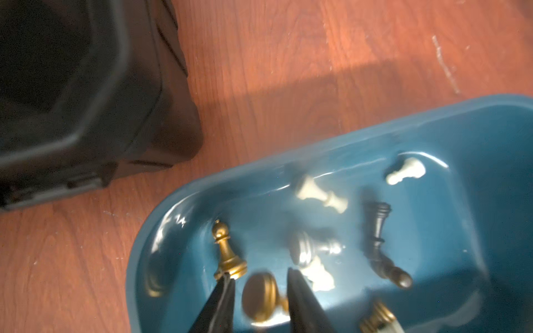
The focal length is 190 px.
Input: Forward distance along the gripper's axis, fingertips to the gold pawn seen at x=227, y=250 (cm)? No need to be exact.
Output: 4 cm
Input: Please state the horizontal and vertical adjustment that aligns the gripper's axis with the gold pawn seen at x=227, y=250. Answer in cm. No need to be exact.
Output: left 3 cm; down 3 cm
